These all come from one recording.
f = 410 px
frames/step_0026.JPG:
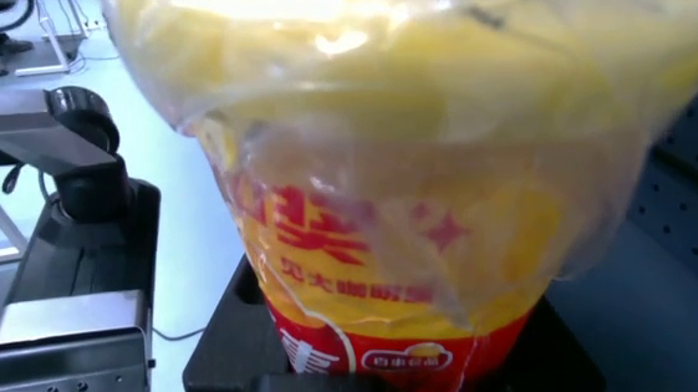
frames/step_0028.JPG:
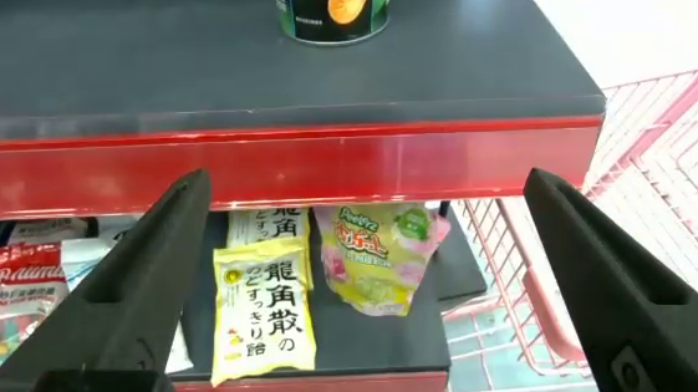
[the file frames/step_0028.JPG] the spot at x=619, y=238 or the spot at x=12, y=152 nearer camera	the spot at x=619, y=238
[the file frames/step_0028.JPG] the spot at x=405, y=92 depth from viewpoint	20 centimeters
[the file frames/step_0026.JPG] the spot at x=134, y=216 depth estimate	48 centimeters
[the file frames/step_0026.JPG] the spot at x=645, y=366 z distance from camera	26 centimeters
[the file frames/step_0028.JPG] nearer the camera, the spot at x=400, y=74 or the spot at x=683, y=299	the spot at x=683, y=299
